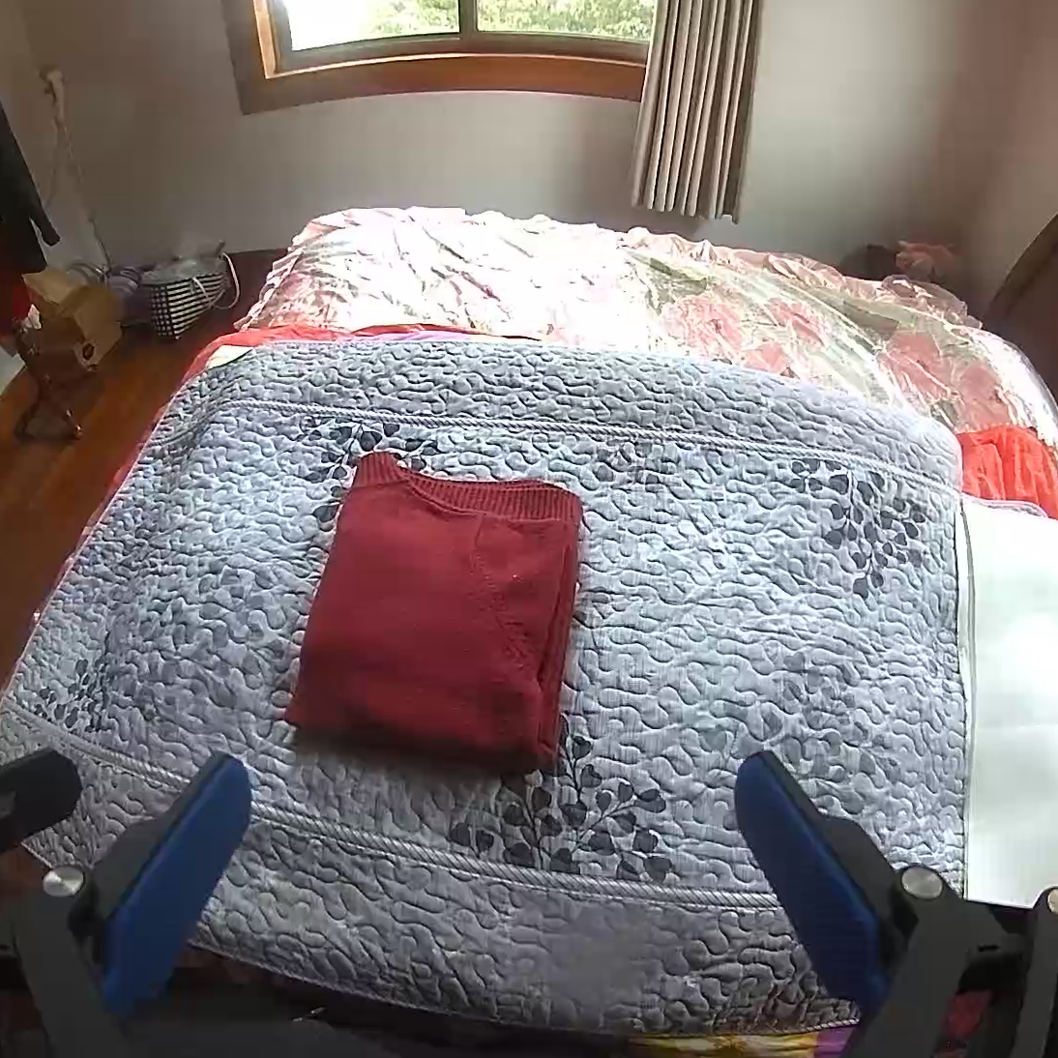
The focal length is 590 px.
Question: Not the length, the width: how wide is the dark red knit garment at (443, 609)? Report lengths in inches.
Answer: Roughly 9.4in

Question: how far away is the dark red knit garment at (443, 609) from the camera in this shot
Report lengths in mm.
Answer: Roughly 526mm

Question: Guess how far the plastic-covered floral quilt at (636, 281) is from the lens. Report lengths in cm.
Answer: Roughly 121.5cm

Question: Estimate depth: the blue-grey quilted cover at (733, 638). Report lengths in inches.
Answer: Roughly 21.0in

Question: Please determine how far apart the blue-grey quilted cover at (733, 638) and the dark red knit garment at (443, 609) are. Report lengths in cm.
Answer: Roughly 27.5cm

